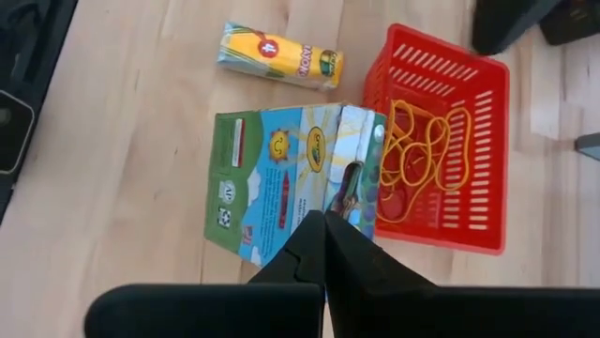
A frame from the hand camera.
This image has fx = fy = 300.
What is the depth value of the spot at 314,211, in centimeters? 10.3
Judging by depth only, is the spot at 314,198 nearer to the viewer than the spot at 406,77? Answer yes or no. Yes
which is nearer, the spot at 551,185 or the spot at 352,320 spot at 352,320
Range to the spot at 506,276, in centimeters? 28.9
how far away is the spot at 463,160 from the spot at 551,185
(in centimeters) 14.6
I want to know how far the spot at 463,160 is from the camera. (in centimeters) 26.1
